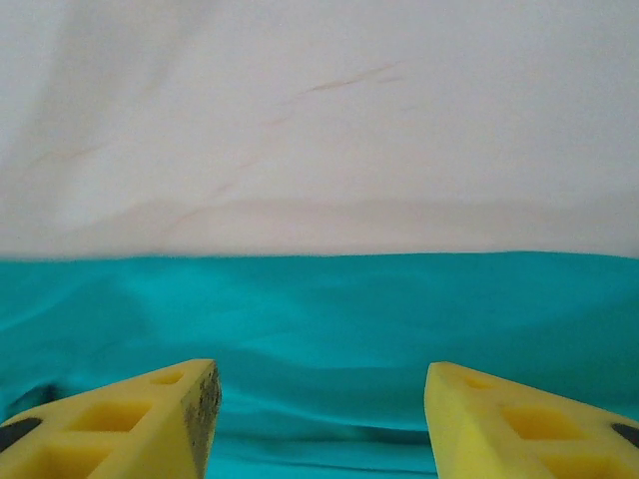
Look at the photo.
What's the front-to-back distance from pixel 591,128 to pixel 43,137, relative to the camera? 13.5 centimeters
